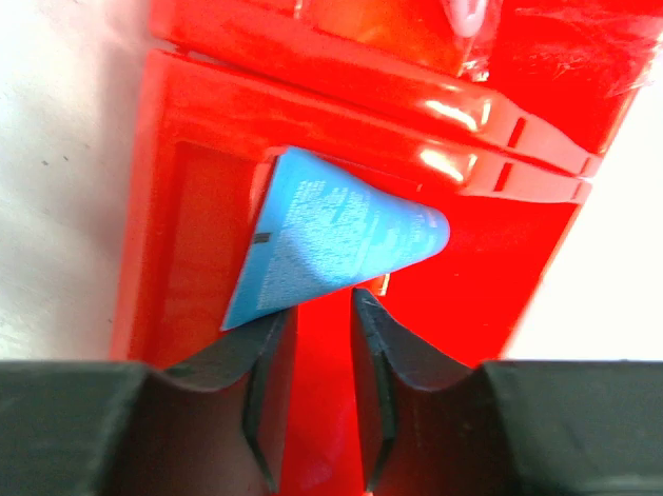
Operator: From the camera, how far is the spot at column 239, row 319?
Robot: Approximately 11.0 centimetres.
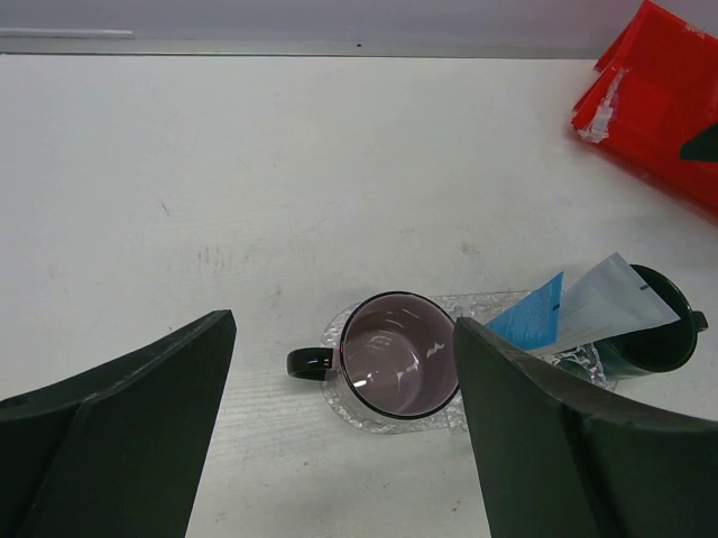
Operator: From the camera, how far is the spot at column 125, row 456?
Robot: Approximately 8.2 centimetres.
